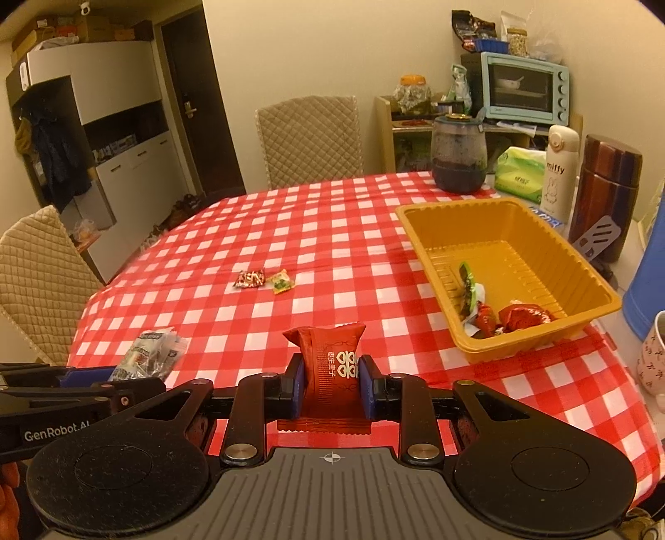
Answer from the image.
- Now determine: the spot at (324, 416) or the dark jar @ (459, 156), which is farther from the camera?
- the dark jar @ (459, 156)
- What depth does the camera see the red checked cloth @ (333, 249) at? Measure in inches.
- 19.5 in
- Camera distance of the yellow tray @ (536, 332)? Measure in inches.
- 9.0 in
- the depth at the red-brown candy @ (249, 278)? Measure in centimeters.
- 45.4 cm
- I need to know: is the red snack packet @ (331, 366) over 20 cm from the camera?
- no
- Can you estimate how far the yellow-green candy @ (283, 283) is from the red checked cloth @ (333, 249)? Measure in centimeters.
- 10.8 cm
